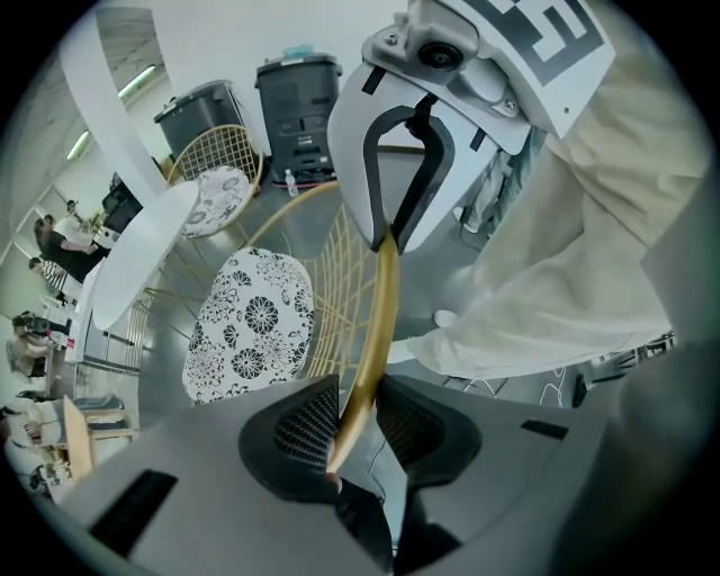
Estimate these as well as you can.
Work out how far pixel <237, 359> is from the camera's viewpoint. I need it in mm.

323

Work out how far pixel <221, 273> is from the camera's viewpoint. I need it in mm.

416

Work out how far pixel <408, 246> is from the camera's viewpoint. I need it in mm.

126

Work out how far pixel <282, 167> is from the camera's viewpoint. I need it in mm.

1139

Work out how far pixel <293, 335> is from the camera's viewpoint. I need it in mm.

366

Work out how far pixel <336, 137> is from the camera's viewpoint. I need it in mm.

80

